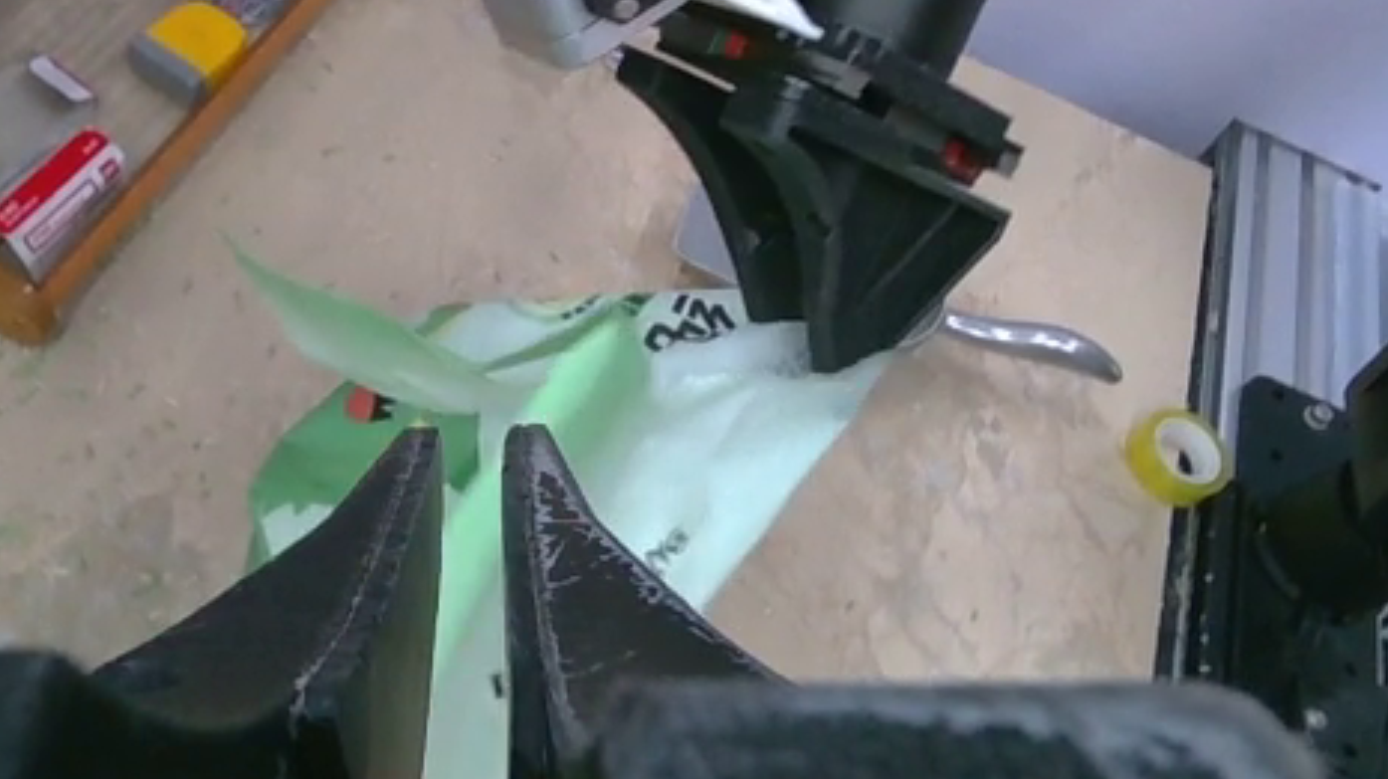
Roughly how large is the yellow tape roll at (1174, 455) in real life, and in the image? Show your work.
Real span ≈ 5.0 cm
Edges: (1147, 413), (1205, 500)
Apparent span = √((1205 − 1147)² + (500 − 413)²) = 105 px
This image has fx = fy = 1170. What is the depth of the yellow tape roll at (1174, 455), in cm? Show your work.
Depth = focal length × real span ÷ apparent span = 1170 × 5.0 ÷ 105 = 55.7 cm
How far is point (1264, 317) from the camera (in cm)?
66.2
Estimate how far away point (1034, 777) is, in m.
0.032
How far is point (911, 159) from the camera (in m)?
0.317
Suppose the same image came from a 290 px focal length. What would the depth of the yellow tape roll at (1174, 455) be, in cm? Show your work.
Depth = focal length × real span ÷ apparent span = 290 × 5.0 ÷ 105 = 13.8 cm
